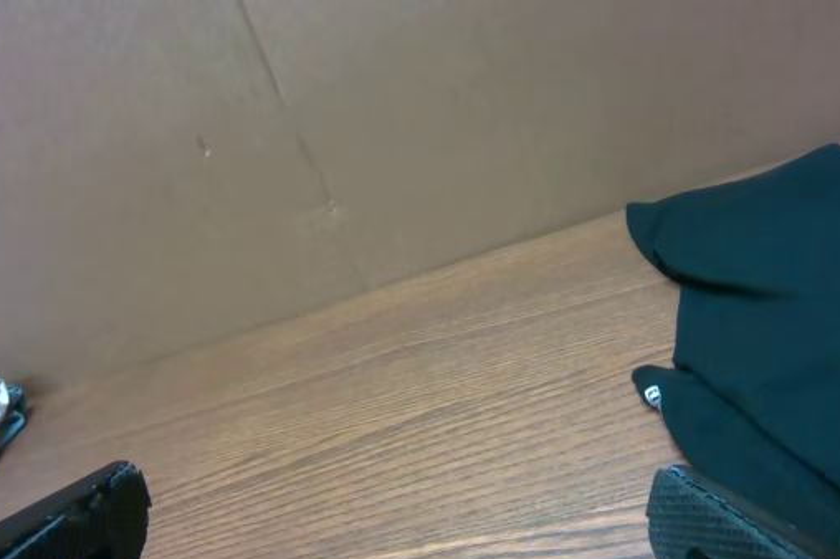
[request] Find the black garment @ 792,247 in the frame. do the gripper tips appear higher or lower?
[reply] lower
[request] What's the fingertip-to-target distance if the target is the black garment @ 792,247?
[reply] 0.431 meters
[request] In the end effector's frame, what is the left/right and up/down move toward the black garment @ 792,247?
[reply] right: 0.295 meters; down: 0.061 meters
